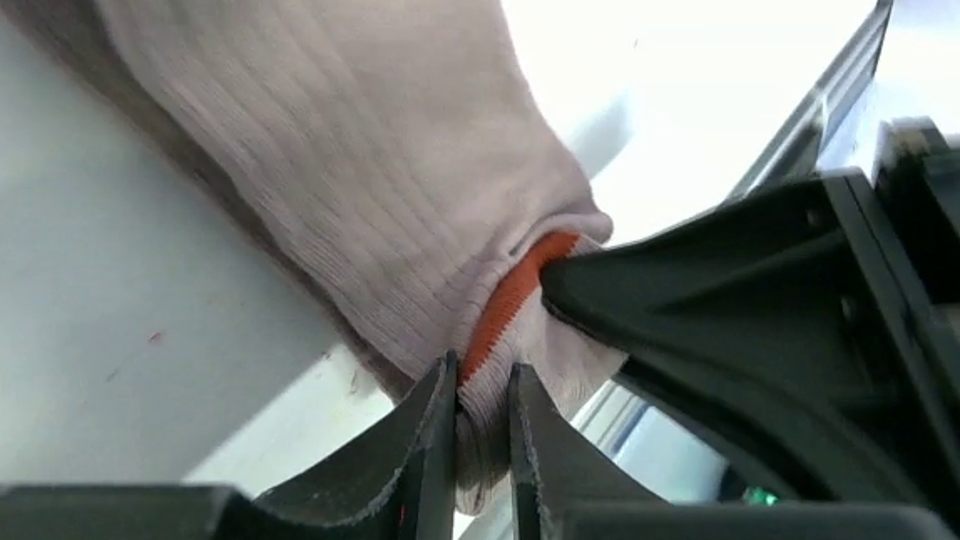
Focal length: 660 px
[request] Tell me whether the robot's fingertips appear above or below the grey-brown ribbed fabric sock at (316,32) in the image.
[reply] Below
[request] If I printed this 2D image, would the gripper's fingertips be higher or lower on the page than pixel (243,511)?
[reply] Higher
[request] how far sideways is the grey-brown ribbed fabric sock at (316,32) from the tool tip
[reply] Left: 0.030 m
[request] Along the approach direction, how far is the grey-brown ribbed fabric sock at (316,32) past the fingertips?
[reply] 0.031 m
